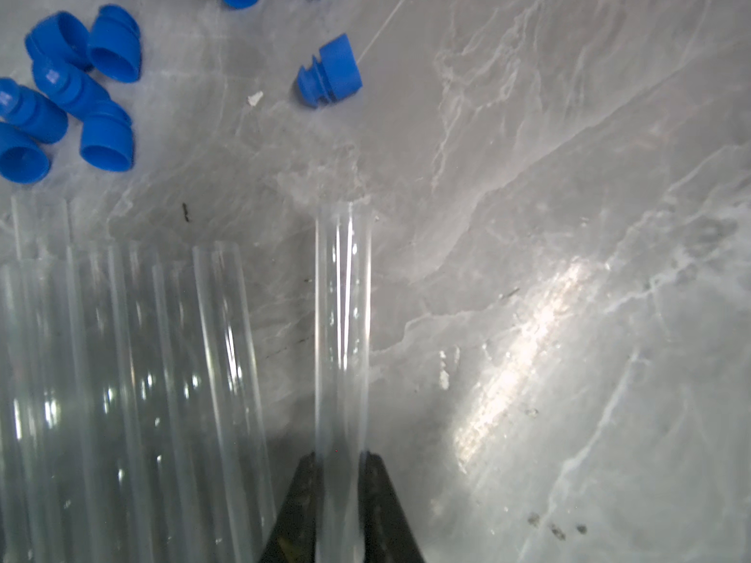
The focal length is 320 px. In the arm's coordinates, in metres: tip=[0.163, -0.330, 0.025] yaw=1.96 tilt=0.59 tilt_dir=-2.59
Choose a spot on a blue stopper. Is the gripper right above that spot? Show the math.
Blue stopper: at (16, 157)
Spot straight below the gripper: (353, 452)
Gap right in the image ≈ -0.123 m
Gap up in the image ≈ 0.099 m
Image right, in the arm's axes = (cos(yaw), sin(yaw)) = (cos(1.96), sin(1.96)) = (-0.379, 0.925)
Image up, in the arm's axes = (-sin(yaw), cos(yaw)) = (-0.925, -0.379)
Move = gap right × image right + gap up × image up = -0.123 × (-0.379, 0.925) + 0.099 × (-0.925, -0.379) = (-0.045, -0.151) m
Target = tip + move = (0.163, -0.330) + (-0.045, -0.151) = (0.118, -0.481) m
Distance to move = √((-0.045)² + (-0.151)²) = 0.158 m
Lined up (within 0.02 m)? 0.158 ≥ 0.02, so no
